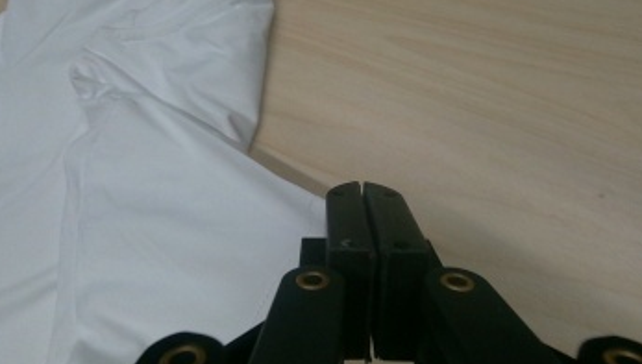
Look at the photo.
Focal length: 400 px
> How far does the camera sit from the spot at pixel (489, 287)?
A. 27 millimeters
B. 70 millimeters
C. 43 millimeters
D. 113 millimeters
B
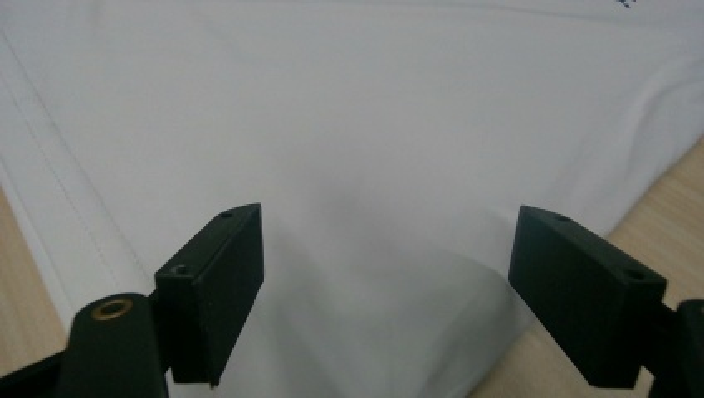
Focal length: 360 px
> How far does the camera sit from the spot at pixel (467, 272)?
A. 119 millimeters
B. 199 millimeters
A
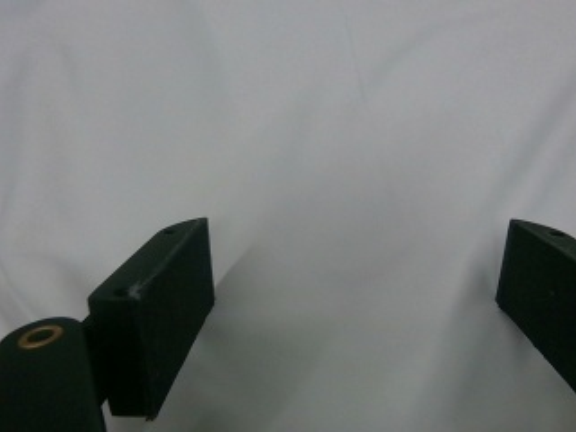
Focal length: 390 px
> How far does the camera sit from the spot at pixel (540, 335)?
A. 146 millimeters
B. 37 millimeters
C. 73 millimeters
C
